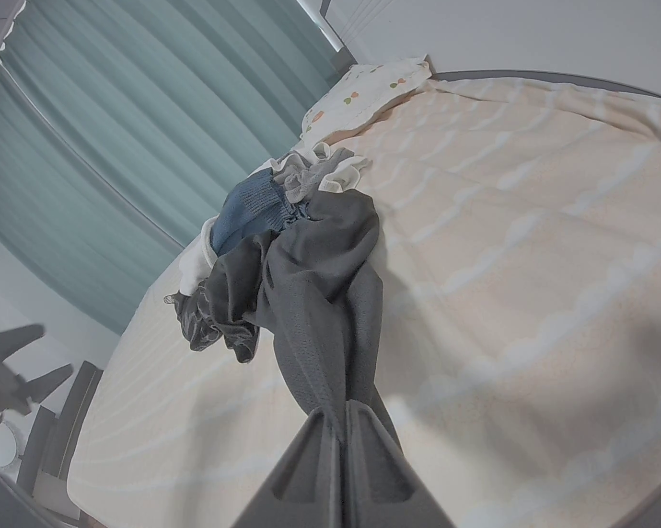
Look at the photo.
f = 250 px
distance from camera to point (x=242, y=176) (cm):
157
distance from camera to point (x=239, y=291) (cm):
31
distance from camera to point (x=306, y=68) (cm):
126
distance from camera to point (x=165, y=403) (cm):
36
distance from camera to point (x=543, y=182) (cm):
18
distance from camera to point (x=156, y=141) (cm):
134
